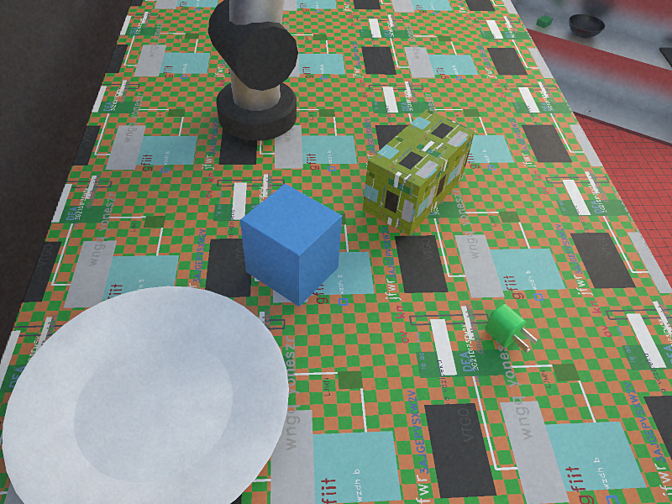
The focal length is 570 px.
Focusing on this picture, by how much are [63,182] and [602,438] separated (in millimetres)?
901

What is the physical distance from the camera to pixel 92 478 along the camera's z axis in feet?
1.53

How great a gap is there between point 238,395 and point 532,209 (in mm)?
423

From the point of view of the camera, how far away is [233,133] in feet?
2.51

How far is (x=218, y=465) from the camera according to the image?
0.47m

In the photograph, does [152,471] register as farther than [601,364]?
No

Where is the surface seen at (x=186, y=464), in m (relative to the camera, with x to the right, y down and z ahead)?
(-0.126, 0.179, 0.479)

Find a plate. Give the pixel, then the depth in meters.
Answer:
(148,403), 0.513 meters

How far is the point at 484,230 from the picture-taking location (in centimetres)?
67.9

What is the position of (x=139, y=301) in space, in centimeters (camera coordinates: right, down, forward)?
(-19.6, 4.9, 56.9)

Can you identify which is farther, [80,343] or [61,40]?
[61,40]

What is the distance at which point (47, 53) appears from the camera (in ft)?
3.04

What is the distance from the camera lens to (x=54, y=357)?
0.53m

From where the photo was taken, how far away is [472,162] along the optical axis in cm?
76.0

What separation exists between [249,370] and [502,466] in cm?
24.1

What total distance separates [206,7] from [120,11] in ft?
1.47

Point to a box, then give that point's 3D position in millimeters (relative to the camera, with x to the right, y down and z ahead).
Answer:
[291,243], at (-42, -8, 541)

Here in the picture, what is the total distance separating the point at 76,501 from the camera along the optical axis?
0.45 m

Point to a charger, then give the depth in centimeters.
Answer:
(507, 328), 55.0 centimeters

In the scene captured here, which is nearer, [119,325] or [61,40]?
[119,325]
